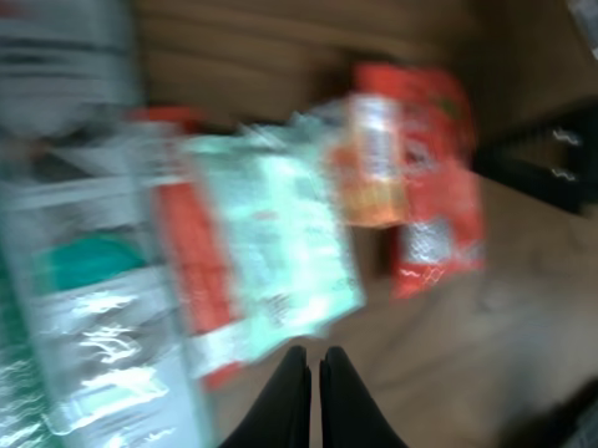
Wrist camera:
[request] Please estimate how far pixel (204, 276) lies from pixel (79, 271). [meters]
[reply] 0.060
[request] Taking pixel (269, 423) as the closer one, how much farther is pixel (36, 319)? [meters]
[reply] 0.119
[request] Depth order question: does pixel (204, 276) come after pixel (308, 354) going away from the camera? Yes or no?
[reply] No.
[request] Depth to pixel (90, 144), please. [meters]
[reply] 0.186
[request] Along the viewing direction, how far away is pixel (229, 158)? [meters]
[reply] 0.212
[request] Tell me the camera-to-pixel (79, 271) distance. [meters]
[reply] 0.185
